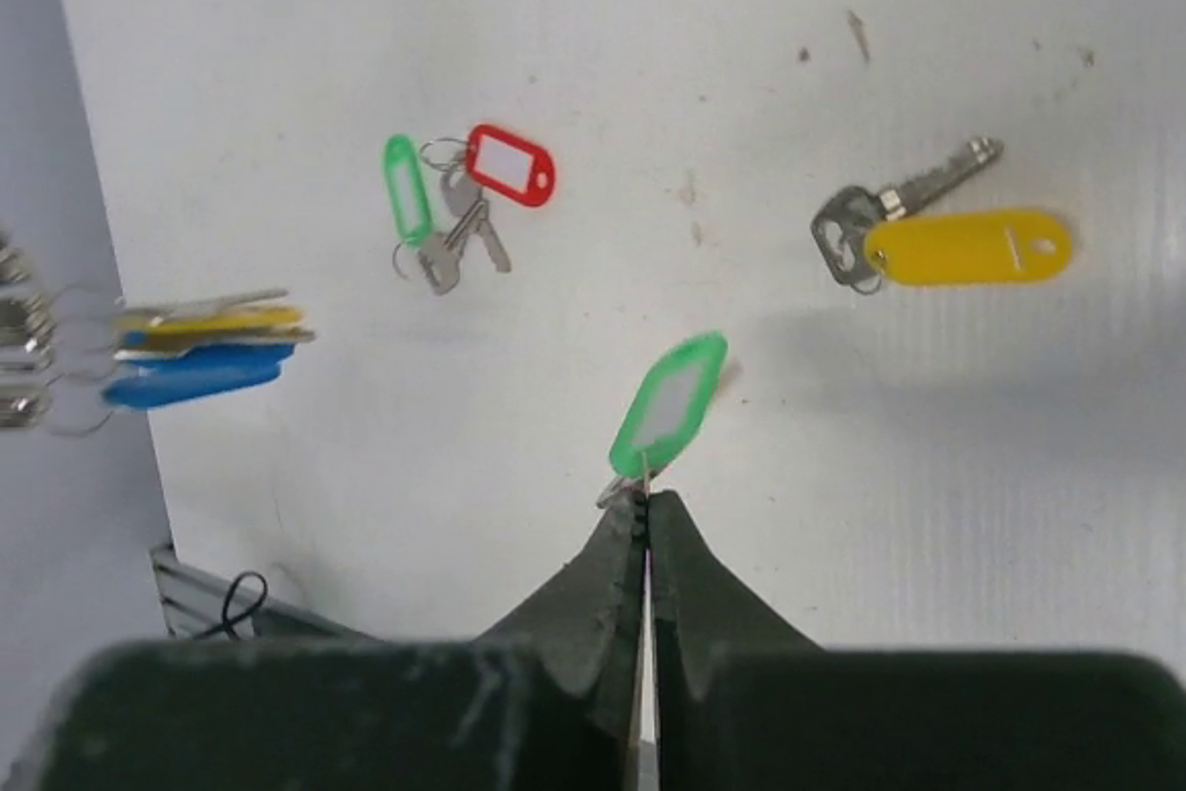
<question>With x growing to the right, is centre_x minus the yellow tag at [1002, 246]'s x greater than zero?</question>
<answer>no</answer>
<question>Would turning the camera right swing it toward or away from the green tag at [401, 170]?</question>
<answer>away from</answer>
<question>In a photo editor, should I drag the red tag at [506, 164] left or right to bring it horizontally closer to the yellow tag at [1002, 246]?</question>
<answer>right</answer>
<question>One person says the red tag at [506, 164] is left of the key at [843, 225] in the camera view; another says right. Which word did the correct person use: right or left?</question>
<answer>left</answer>
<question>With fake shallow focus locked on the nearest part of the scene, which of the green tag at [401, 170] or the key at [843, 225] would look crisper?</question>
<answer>the key</answer>
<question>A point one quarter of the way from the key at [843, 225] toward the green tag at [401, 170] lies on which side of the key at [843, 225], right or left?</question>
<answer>left</answer>
